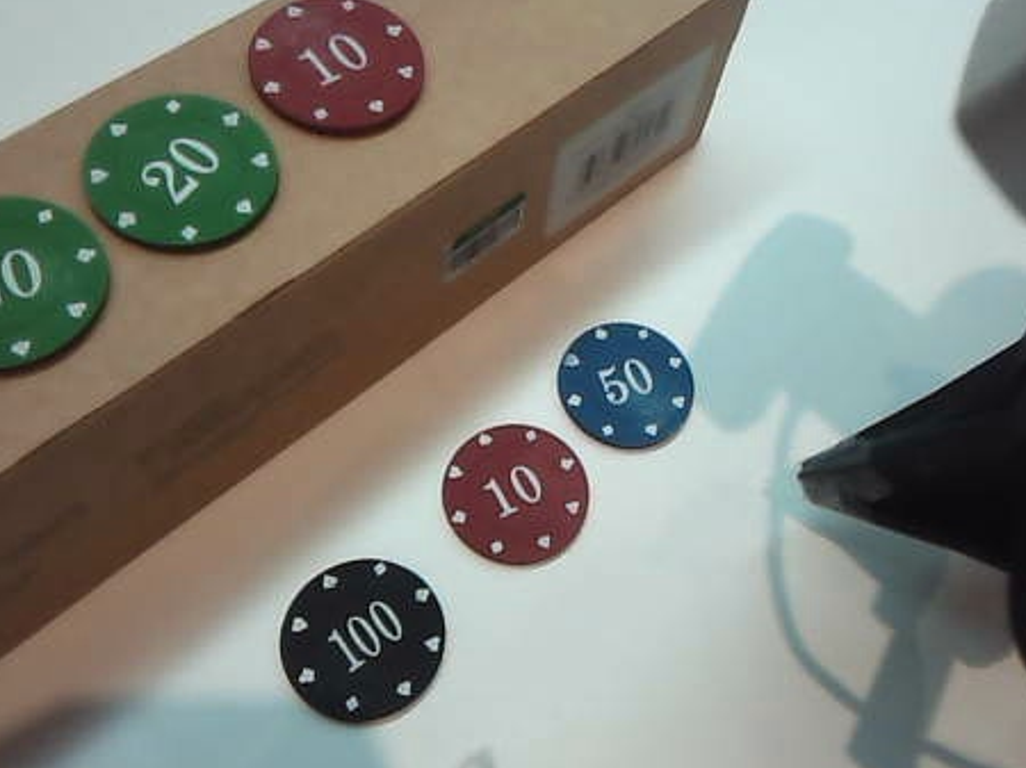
- If the blue chip at (623, 381) were turned to face the red chip at (334, 58), would it be facing to the right or left in the photo?
- Left
- If x-coordinates increased from the right edge toward the left edge, would the blue chip at (623, 381) have a higher x-coordinate than the red chip at (334, 58)?
- No
